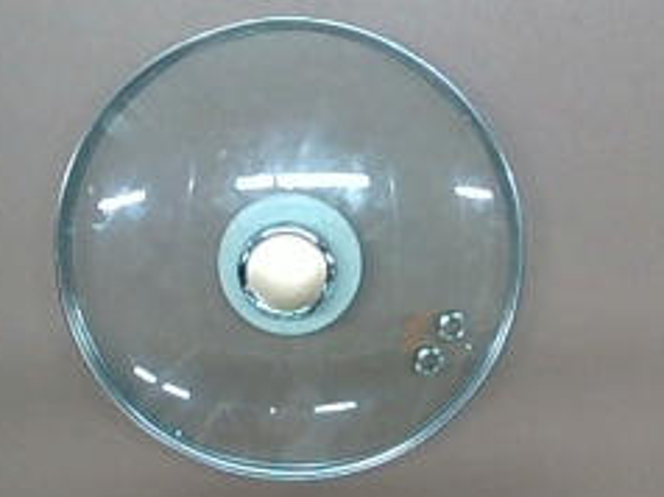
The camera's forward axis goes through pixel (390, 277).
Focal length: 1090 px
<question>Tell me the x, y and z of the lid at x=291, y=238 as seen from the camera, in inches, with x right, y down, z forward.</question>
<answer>(-1.9, -0.7, 20.3)</answer>
